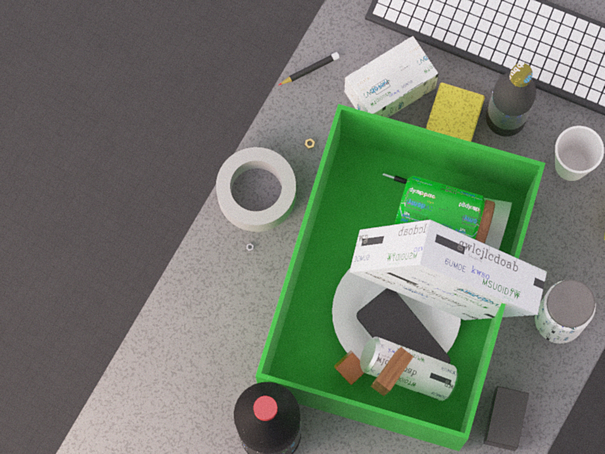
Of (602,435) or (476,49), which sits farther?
(602,435)

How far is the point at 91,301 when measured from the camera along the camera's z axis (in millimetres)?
3599

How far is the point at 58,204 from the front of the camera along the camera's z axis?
3.637 metres

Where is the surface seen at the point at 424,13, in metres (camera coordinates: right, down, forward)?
(0.182, -0.318, 2.966)

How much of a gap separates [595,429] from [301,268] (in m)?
0.884

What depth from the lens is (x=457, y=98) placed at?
291.4 centimetres

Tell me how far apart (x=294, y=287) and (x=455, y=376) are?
272 mm

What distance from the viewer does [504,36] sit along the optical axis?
2.958 m

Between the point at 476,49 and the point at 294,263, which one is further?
the point at 476,49

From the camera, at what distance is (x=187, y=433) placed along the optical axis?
2.855 metres

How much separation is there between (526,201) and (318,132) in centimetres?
33.0

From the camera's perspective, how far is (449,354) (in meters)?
2.873

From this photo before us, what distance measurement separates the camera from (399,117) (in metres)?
2.950

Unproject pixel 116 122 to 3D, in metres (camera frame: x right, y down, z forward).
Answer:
(-0.344, -0.192, 3.669)

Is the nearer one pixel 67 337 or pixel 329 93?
pixel 329 93

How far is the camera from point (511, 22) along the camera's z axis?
9.719 ft

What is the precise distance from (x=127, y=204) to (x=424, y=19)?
880mm
